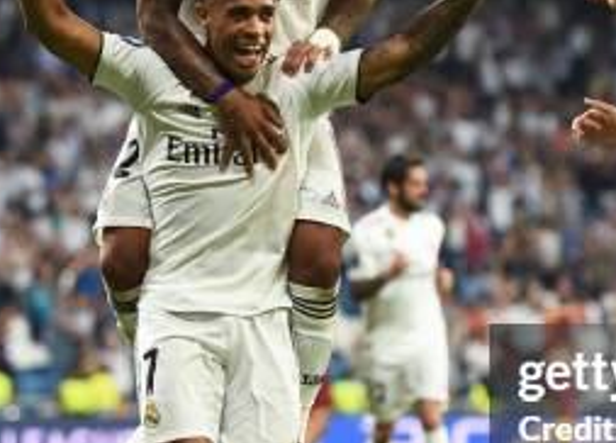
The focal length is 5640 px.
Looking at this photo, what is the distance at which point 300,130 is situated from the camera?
1928 centimetres

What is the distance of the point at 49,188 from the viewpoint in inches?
2897

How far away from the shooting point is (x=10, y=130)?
75.0m

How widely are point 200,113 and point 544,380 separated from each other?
1985 inches

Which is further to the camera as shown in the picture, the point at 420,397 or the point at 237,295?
the point at 420,397

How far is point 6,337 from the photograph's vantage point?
6778 cm

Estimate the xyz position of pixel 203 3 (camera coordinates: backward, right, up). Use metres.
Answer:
(-19.11, -0.36, 0.74)

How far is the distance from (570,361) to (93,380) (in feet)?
21.6

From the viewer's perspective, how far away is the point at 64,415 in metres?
67.7

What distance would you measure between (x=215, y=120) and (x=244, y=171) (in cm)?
20

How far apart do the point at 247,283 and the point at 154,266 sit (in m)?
0.34

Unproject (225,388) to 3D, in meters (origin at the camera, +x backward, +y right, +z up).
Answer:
(-18.74, -0.28, -0.55)

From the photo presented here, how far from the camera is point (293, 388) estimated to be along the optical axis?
18.9 meters

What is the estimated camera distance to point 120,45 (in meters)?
18.9

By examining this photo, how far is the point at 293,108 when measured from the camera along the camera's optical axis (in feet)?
63.0

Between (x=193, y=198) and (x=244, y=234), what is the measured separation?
21 centimetres

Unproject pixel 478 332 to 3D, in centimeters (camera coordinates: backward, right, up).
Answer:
(-7186, 217, -141)

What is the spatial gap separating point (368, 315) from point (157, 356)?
2440cm

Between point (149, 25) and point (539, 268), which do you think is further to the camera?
point (539, 268)

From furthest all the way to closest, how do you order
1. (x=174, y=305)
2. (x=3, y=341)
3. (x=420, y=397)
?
(x=3, y=341) → (x=420, y=397) → (x=174, y=305)

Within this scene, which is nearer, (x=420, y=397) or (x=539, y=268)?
(x=420, y=397)

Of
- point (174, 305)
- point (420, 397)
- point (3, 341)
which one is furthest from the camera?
point (3, 341)

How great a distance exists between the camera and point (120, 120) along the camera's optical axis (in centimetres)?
7684
